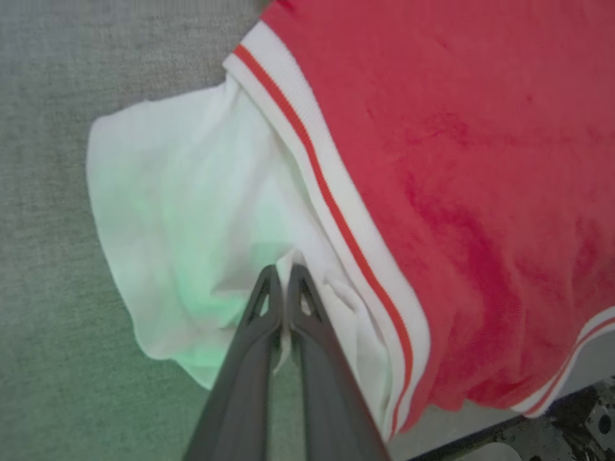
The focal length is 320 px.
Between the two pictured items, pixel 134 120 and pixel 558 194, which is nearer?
pixel 134 120

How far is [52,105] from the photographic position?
0.105 metres

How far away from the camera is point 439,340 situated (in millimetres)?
139

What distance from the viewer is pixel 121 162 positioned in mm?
99

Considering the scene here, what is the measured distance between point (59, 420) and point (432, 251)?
6.22 inches

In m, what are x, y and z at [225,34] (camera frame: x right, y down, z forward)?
(-0.033, -0.078, 0.120)

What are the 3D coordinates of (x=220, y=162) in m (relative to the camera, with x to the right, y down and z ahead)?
(-0.032, -0.025, 0.112)

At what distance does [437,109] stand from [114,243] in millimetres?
143

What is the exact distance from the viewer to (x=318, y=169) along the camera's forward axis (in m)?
0.125

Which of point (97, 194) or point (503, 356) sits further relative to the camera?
point (503, 356)

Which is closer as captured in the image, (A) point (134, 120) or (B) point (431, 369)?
(A) point (134, 120)

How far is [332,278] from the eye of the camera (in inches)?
4.81

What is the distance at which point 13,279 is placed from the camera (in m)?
0.101

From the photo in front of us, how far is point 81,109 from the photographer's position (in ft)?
0.352

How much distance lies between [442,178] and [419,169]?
1.3 cm

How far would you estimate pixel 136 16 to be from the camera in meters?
0.112

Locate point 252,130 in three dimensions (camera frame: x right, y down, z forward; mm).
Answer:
(-21, -38, 119)

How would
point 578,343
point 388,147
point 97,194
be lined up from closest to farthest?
1. point 97,194
2. point 388,147
3. point 578,343

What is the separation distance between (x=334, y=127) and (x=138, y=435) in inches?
5.47

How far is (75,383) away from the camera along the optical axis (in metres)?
0.106

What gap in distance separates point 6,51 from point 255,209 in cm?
10.5

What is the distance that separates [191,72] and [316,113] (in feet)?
0.166

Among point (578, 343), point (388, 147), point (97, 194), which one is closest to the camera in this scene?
point (97, 194)
